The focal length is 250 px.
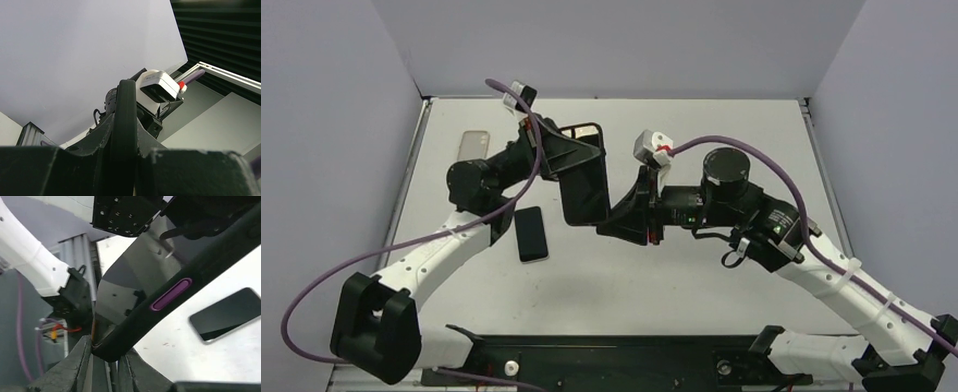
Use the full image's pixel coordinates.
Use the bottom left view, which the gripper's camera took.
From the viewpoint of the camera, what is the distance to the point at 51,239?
0.771 meters

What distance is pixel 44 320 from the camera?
62.1 cm

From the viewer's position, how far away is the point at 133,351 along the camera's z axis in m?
0.117

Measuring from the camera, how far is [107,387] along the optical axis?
49.4 centimetres

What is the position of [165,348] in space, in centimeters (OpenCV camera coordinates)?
(7.0, 11.2, 51.4)

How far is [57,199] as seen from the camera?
27.5 centimetres

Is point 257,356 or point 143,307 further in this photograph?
point 257,356

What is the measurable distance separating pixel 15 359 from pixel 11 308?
15.8 cm

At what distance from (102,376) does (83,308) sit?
0.485 feet

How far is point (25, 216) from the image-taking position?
2.266 ft

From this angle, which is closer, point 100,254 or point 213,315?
point 213,315

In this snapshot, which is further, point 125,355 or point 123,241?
point 123,241

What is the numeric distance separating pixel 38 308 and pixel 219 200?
2.027 ft

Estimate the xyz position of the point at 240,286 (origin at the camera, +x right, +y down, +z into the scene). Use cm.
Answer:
(23.2, -1.5, 55.5)

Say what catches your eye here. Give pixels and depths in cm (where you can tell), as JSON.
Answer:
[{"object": "phone", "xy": [122, 291]}, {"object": "purple side button", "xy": [171, 293], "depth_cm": 9.5}]

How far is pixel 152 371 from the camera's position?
0.301 feet

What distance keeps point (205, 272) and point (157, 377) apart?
0.130ft

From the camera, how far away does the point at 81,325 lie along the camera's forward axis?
576 millimetres
